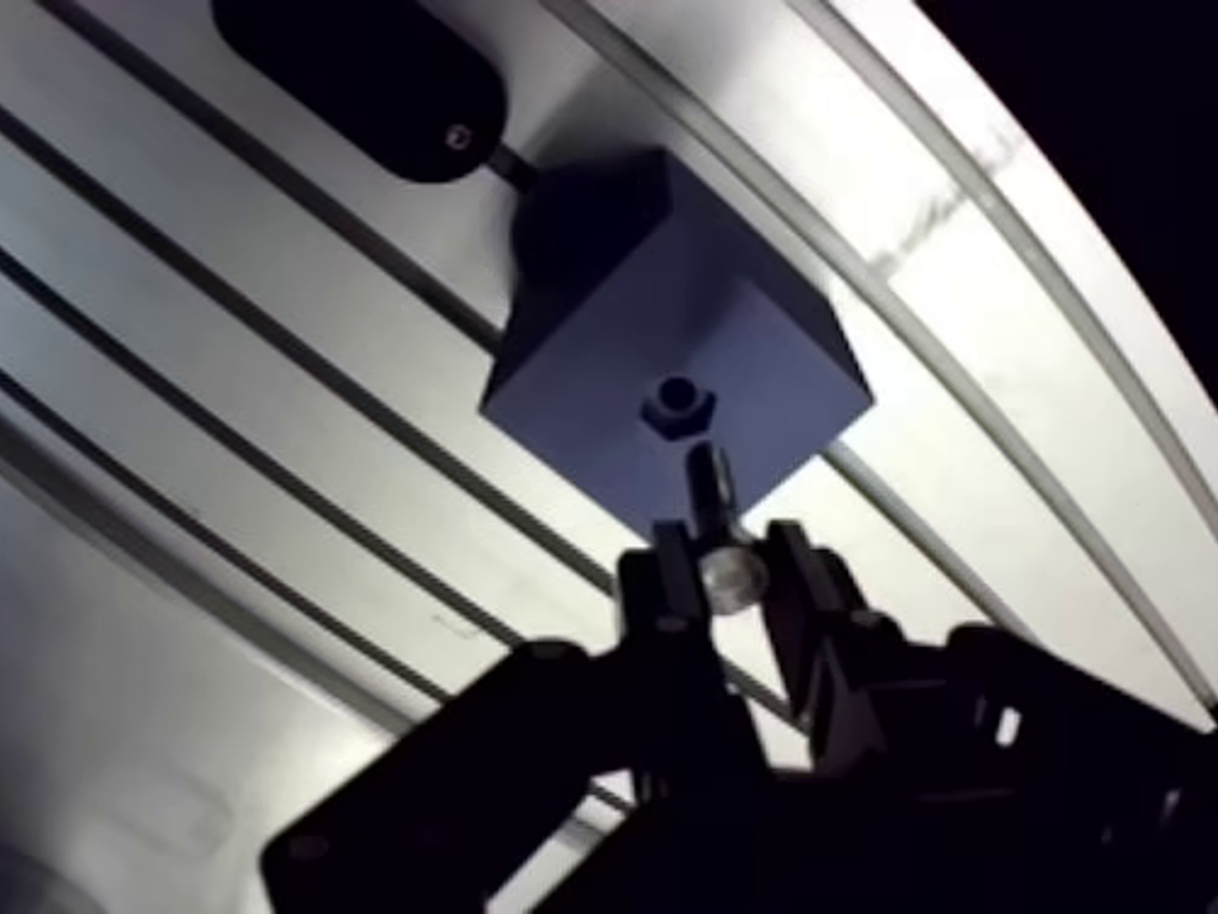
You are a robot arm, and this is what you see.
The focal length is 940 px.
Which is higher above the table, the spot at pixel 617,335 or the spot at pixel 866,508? The spot at pixel 617,335.
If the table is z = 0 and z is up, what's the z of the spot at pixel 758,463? Roughly 2.7 in.
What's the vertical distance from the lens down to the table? Roughly 11.2 in.
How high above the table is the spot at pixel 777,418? Roughly 2.8 in.
